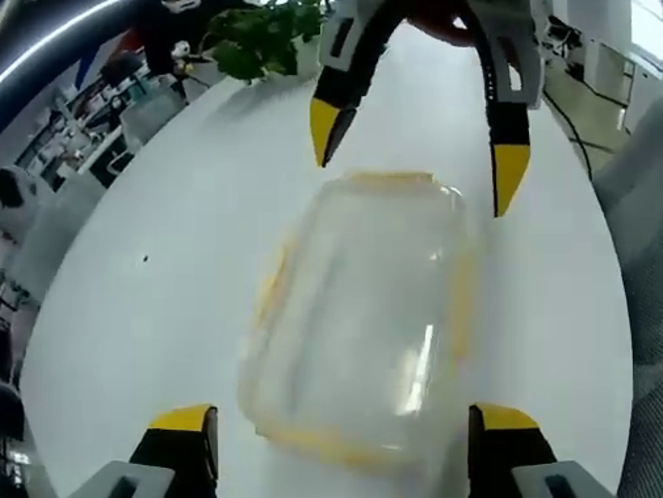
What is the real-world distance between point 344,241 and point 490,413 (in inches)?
7.97

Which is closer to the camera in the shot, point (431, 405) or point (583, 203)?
point (431, 405)

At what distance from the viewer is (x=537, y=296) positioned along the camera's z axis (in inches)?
6.95

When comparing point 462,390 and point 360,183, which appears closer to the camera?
point 462,390

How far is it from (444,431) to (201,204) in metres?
0.415

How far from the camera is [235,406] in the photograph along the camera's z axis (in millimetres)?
195

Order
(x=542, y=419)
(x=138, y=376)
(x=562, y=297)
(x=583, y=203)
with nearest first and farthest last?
1. (x=542, y=419)
2. (x=562, y=297)
3. (x=583, y=203)
4. (x=138, y=376)

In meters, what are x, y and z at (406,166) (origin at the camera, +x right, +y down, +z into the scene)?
(0.085, -0.098, 0.308)

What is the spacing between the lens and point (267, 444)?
0.170 m

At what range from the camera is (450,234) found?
0.235m

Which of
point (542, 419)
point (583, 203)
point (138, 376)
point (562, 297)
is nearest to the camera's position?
point (542, 419)

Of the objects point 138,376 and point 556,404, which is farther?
point 138,376

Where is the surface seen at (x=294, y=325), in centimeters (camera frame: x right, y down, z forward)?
(-3.1, 6.3, 22.6)

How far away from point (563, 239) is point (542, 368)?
12.9 cm

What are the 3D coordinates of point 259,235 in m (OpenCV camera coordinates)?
(-0.080, -0.015, 0.304)

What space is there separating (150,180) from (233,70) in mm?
330

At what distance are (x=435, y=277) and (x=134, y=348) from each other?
1.148ft

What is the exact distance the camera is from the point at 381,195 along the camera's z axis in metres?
0.288

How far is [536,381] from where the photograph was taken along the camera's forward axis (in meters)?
0.140

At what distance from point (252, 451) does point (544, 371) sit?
0.754 feet

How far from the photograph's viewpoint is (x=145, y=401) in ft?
0.720

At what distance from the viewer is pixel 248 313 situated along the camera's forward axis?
0.809 ft

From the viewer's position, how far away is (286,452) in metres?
0.163
